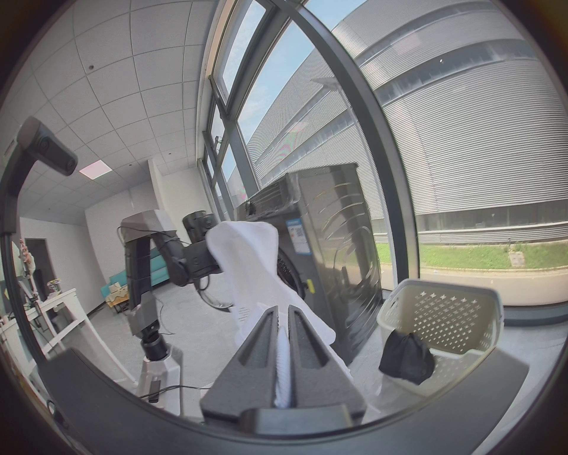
<question>Camera-to-point [222, 325] range? (Unit: cm)</question>
<answer>115.8</answer>
<question>What depth does the camera see the washing machine at [331, 224] at? (Unit: cm)</question>
<answer>48.4</answer>
<question>quick q: point [348, 198] under 70 centimeters from the cam? Answer yes or no.</question>
<answer>yes</answer>
<question>What's the distance to point [175, 105] from the camera position? (Unit: cm)</question>
<answer>183.3</answer>
<question>Estimate depth: point [409, 217]. (Unit: cm)</question>
<answer>57.0</answer>
<question>Which sits further from the lens, point [308, 115] or point [214, 194]?</question>
<answer>point [214, 194]</answer>
<question>From where this photo was taken, how far away is point [196, 225]? (Unit: cm)</question>
<answer>32.0</answer>
